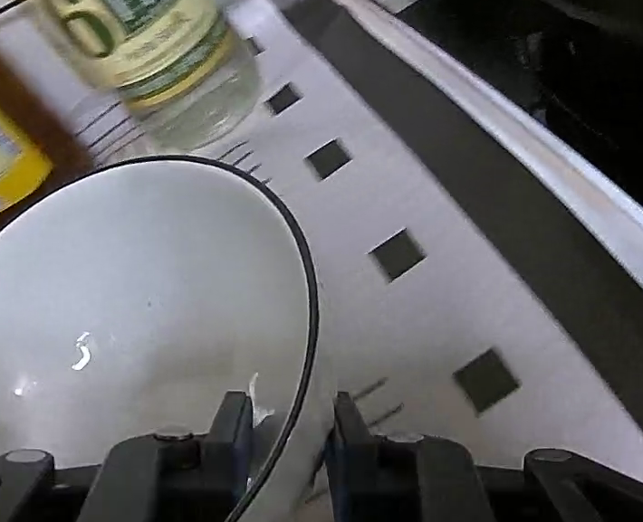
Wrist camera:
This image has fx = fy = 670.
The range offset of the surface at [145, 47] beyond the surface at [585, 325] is 0.076 m.
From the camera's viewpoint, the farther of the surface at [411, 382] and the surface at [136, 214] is the surface at [411, 382].
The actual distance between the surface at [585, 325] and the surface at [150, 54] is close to 0.191 m.
